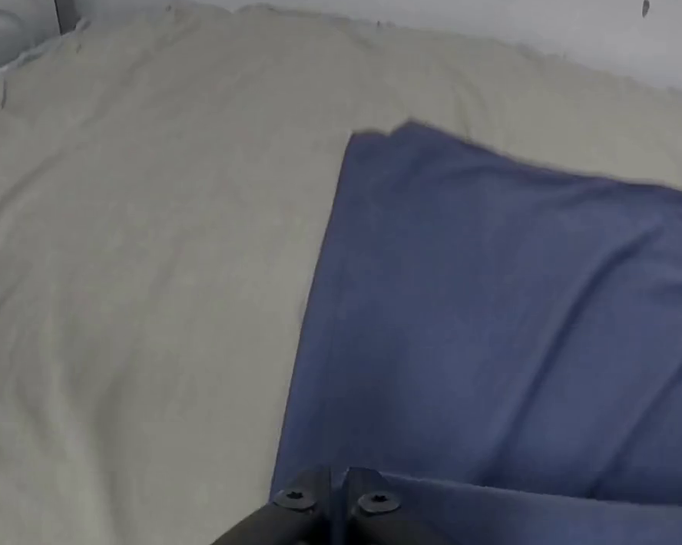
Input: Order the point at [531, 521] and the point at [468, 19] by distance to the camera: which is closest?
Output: the point at [531, 521]
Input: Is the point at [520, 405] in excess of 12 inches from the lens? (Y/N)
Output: N
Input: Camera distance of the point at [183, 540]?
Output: 6.8 inches
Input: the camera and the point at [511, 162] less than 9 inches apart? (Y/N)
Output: N
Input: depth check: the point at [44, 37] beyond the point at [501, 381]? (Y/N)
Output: Y
